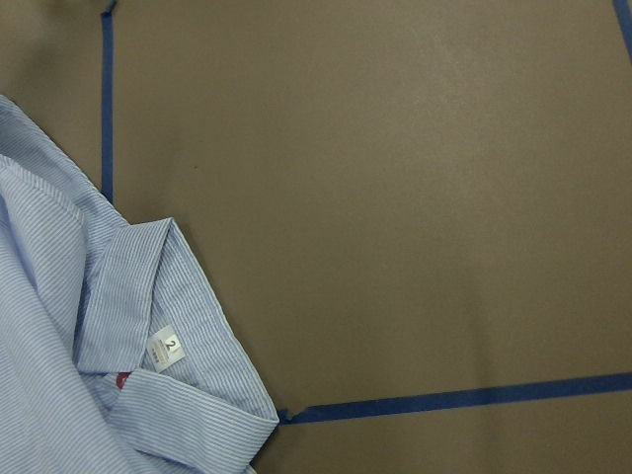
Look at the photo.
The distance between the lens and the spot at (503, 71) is 33 centimeters.
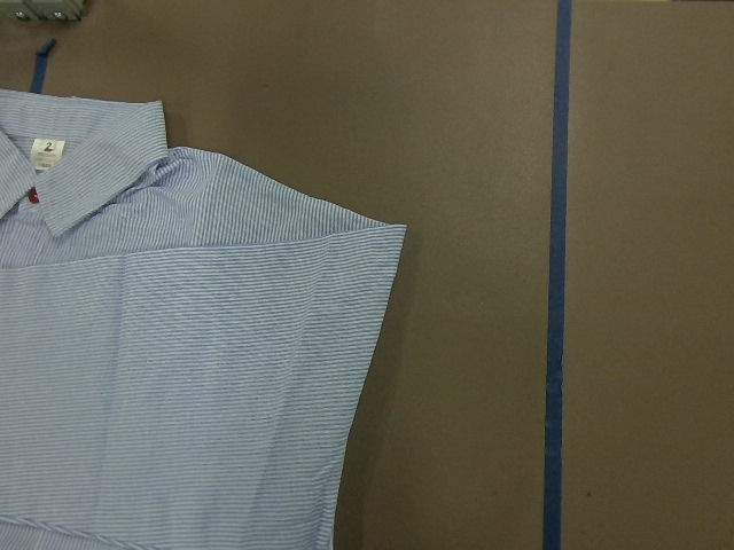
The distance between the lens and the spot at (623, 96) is 37 centimeters.
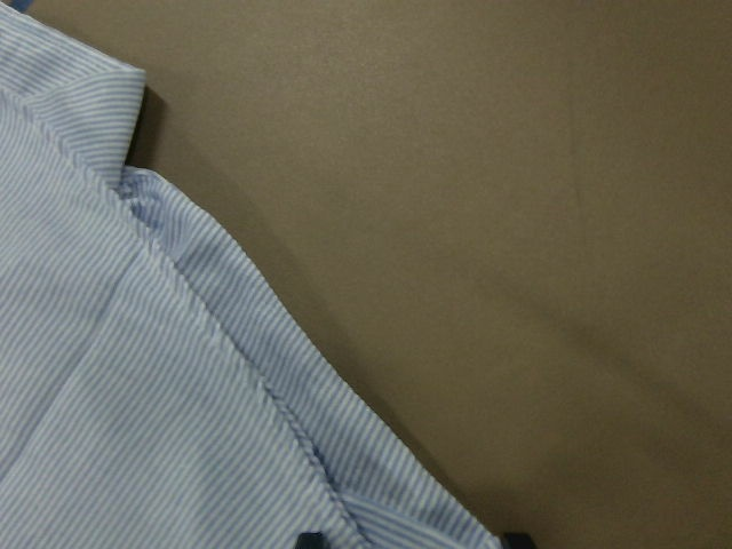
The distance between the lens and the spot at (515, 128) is 17 centimeters.
